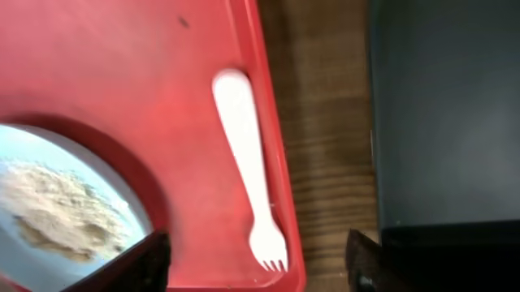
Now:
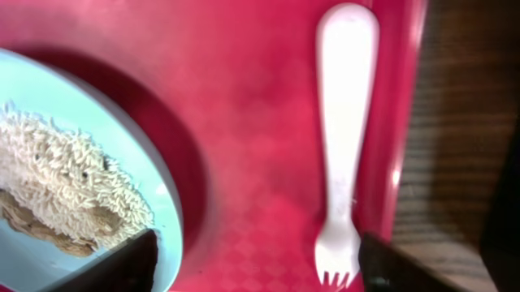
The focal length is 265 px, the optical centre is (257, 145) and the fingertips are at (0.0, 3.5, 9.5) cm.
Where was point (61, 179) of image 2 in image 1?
[57, 206]
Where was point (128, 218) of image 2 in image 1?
[112, 231]
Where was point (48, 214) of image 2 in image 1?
[53, 233]
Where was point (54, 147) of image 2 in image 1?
[49, 183]
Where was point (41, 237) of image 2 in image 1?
[51, 250]
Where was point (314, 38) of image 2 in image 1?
[213, 96]
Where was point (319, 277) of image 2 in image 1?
[260, 265]
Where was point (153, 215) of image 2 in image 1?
[130, 227]
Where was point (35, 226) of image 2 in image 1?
[46, 243]
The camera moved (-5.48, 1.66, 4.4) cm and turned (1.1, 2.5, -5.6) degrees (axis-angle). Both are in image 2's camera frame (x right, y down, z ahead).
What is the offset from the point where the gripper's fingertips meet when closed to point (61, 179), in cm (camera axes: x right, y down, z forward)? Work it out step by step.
Same point in image 1: (57, 206)
Lens distortion: small
Corrected for the turn = (57, 206) rotated by (-1.1, -2.5, 5.6) degrees = (32, 192)
Parallax in x = 32 - 61 = -29 px
Pixels from centre = 32 - 257 = -225 px
Depth = (focal length * move right - pixels from centre * move ahead) / parallax = (265 * (-5.48) - (-225) * 4.4) / (-29) = (-1452.2 - (-990)) / (-29) = -462.2 / (-29) = 15.9 cm
Right of the camera ~ -11.9 cm
Down from the camera ~ 2.1 cm
Offset = (right, down, depth) - fingertips = (-11.9, 2.1, 15.9) - (0.0, 3.5, 9.5) = (-11.9, -1.4, 6.4) cm
Between the fingers? no
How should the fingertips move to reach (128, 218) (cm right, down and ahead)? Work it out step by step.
Same point in image 1: (112, 231)
Lens distortion: small
Corrected for the turn = (112, 231) rotated by (-1.1, -2.5, 5.6) degrees = (87, 223)
Parallax in x = 87 - 128 = -41 px
Pixels from centre = 87 - 257 = -170 px
Depth = (focal length * move right - pixels from centre * move ahead) / parallax = (265 * (-5.48) - (-170) * 4.4) / (-41) = (-1452.2 - (-748)) / (-41) = -704.2 / (-41) = 17.2 cm
Right of the camera = (x - centre x) * depth / focal length = (128 - 257) * 17.2 / 265 = -8.4 cm
Down from the camera = (y - centre y) * depth / focal length = (218 - 145) * 17.2 / 265 = 4.7 cm
Offset = (right, down, depth) - fingertips = (-8.4, 4.7, 17.2) - (0.0, 3.5, 9.5) = (-8.4, 1.2, 7.7) cm
Between the fingers? no
